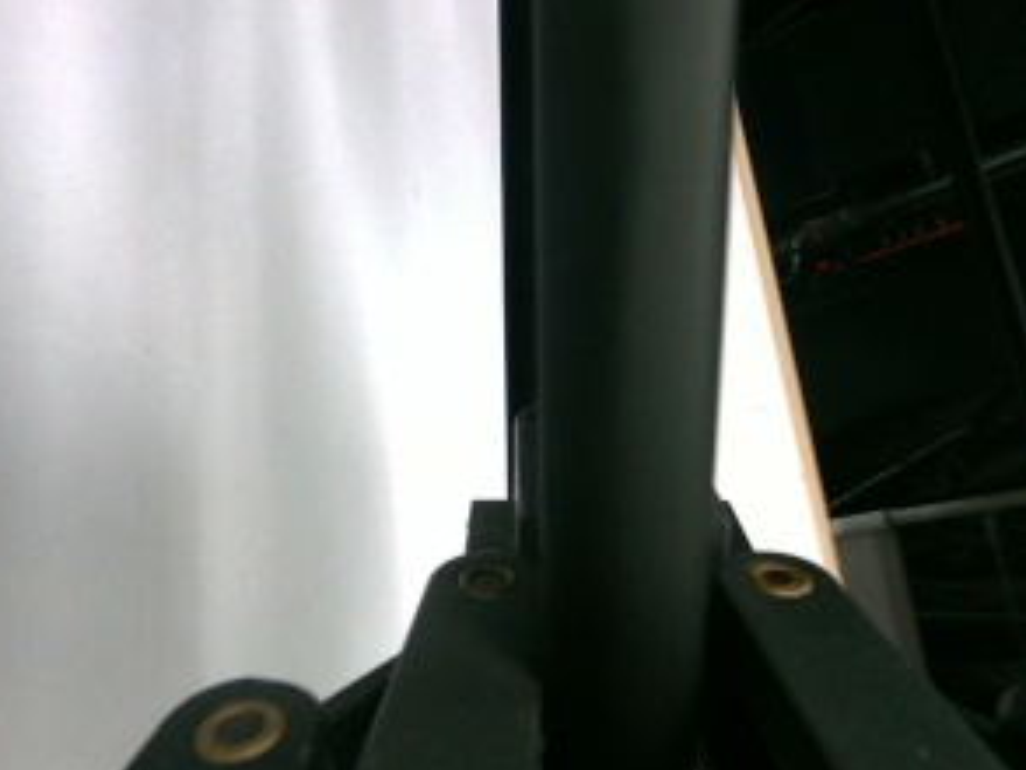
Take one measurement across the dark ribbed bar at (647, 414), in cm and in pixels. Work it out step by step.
Real span ~ 1.3 cm
Edges: (541, 414), (712, 414)
Apparent span = 712 - 541 = 171 px
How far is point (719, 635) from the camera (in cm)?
7.2
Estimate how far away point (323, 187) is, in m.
0.198
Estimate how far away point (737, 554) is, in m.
0.079
